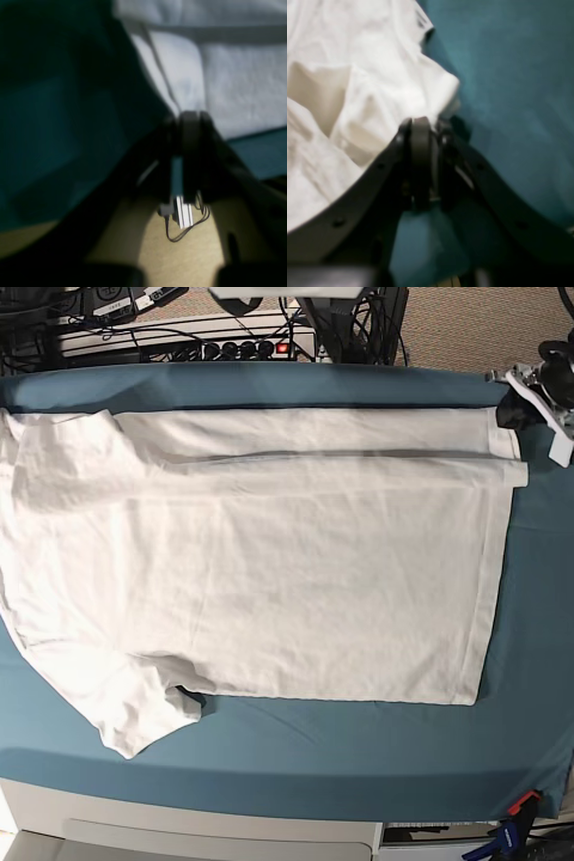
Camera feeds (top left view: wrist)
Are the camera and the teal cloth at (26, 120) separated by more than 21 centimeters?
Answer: no
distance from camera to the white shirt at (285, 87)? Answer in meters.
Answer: 0.13 meters
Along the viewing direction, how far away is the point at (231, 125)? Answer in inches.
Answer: 5 inches
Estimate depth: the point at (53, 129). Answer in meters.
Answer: 0.12 meters
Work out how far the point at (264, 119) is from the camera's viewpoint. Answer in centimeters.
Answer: 13 centimeters
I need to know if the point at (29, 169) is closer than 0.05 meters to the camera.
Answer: no
